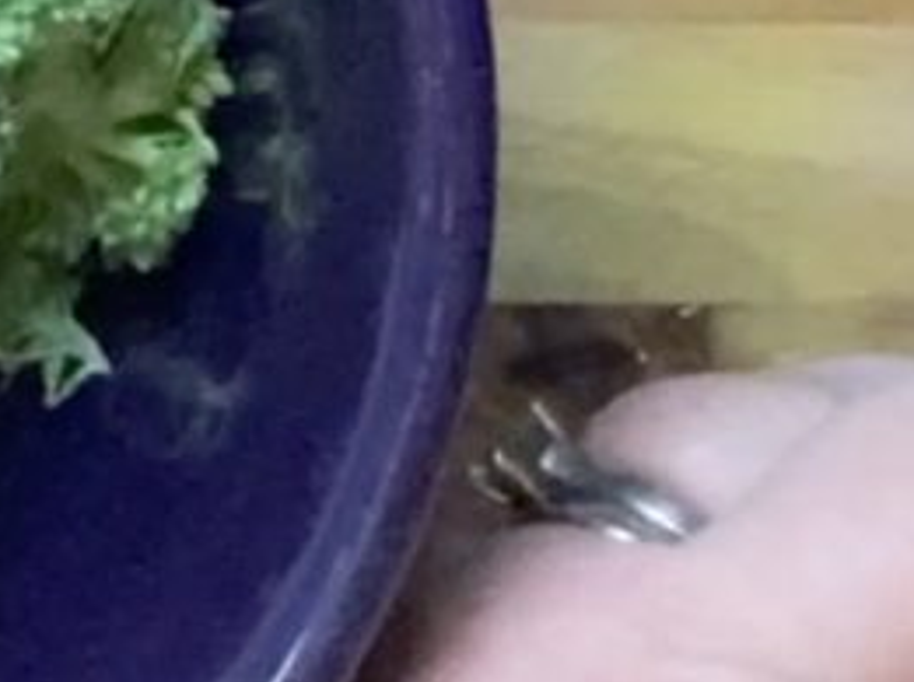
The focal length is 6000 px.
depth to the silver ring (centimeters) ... 43.8
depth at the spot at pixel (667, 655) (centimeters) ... 42.2
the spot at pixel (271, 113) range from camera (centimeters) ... 43.8
